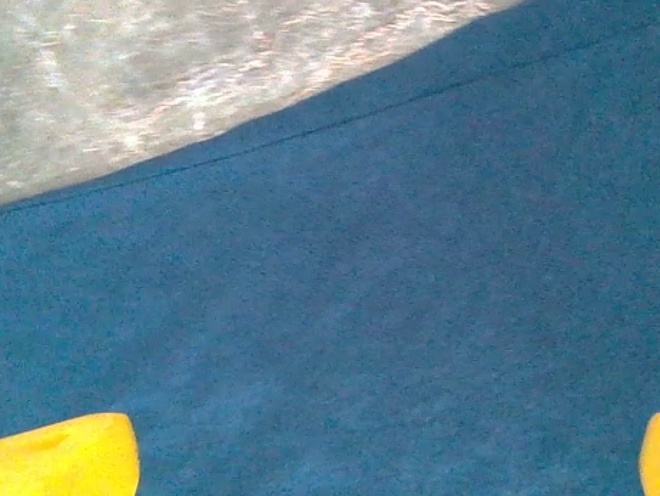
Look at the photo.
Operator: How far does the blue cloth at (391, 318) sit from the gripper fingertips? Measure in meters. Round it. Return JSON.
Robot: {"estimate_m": 0.09}
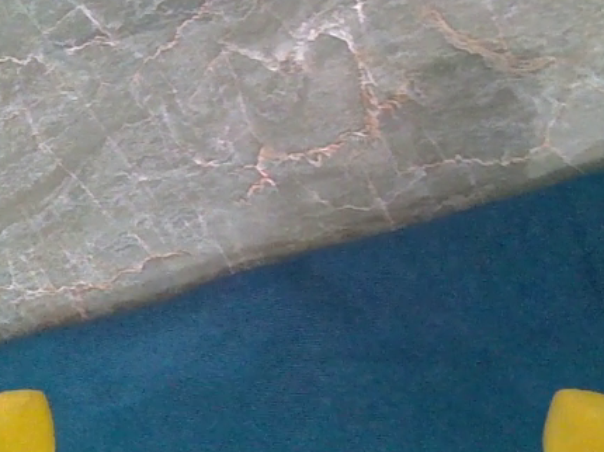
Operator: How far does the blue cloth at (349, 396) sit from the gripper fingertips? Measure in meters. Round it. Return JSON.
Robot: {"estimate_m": 0.06}
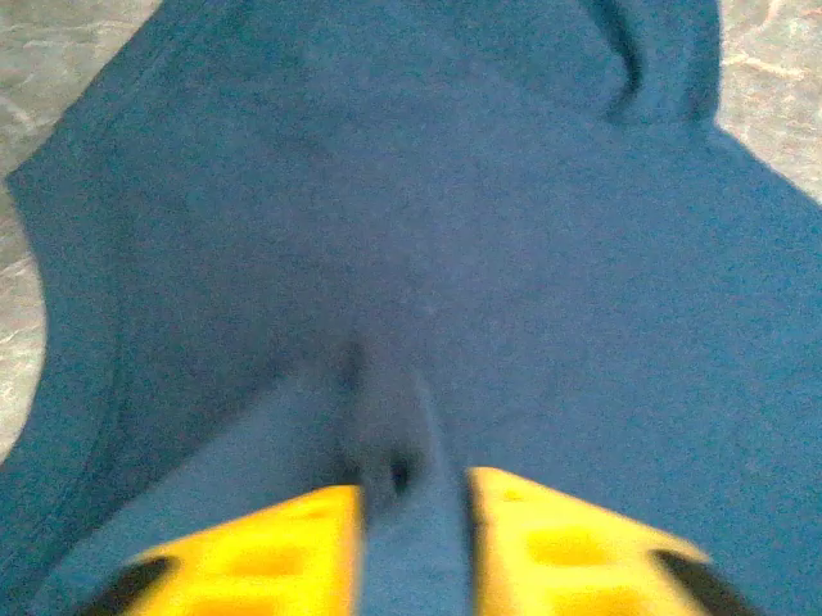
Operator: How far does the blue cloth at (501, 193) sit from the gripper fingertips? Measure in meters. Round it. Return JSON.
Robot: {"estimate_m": 0.16}
